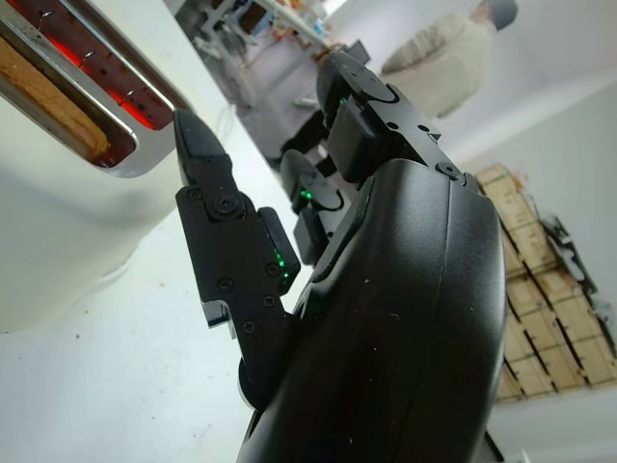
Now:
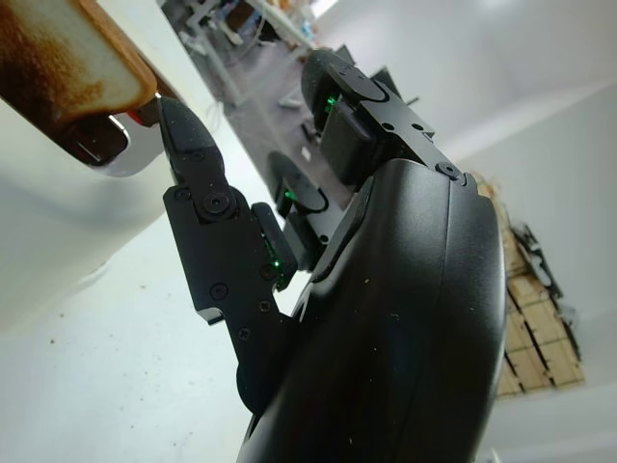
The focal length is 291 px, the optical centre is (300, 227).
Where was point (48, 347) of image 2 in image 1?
[73, 342]
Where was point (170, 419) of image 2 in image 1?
[189, 411]
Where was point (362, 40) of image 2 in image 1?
[377, 35]
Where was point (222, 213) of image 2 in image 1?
moved
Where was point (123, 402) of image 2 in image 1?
[145, 394]
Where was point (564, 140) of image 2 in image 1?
[594, 127]
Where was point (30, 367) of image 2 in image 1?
[57, 361]
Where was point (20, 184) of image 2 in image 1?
[37, 186]
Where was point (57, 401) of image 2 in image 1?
[82, 393]
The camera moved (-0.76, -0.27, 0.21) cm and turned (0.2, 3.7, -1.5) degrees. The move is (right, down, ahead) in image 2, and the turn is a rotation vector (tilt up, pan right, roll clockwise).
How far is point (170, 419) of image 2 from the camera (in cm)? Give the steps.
Same point in image 1: (189, 411)
Lens distortion: small
With the camera's turn undone = (189, 411) rotated by (-0.2, -3.7, 1.5) degrees = (162, 414)
Shift in x = 162 - 170 = -8 px, too small to triangulate
Depth by eye: about 24.7 cm
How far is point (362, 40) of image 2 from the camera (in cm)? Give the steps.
Same point in image 1: (377, 35)
Lens distortion: small
With the camera's turn undone = (377, 35) rotated by (-0.2, -3.7, 1.5) degrees = (362, 41)
Shift in y = 41 - 40 = 1 px, too small to triangulate
Depth by eye: about 368.8 cm
